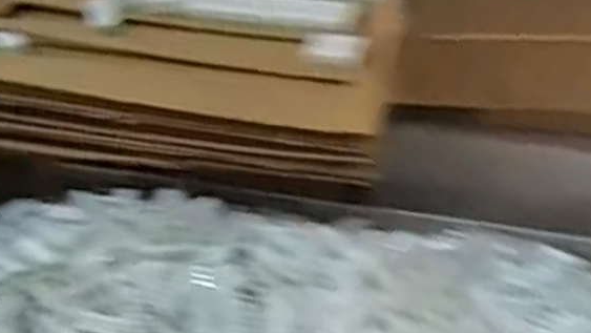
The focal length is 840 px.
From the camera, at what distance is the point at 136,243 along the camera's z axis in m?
0.460

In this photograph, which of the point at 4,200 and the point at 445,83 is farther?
the point at 4,200

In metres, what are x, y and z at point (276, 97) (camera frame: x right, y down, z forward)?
(-0.012, -0.043, 0.522)

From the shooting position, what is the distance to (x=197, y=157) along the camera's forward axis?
481mm

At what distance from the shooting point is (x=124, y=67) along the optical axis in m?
0.535

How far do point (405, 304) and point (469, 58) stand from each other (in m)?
0.127

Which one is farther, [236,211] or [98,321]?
[236,211]

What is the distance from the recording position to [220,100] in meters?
0.542

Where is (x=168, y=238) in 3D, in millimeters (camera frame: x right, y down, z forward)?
(-71, 40, 468)

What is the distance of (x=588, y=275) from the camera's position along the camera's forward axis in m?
0.470

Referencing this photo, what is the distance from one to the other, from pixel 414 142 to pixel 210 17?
167 millimetres

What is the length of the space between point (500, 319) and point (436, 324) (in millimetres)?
31

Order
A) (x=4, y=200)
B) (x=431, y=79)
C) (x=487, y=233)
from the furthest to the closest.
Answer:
(x=4, y=200) > (x=487, y=233) > (x=431, y=79)

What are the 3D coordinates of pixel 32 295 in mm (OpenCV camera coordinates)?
(-144, 71, 455)

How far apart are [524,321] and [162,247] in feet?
0.632

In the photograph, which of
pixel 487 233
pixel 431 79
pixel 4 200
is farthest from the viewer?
pixel 4 200

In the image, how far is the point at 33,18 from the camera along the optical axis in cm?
55.1

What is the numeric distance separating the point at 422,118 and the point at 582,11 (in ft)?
0.327

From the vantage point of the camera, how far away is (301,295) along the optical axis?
45.2cm

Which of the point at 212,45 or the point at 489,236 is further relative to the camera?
the point at 212,45

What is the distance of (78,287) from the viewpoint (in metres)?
0.446

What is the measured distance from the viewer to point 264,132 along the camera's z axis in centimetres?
43.7

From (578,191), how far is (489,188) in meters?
0.051
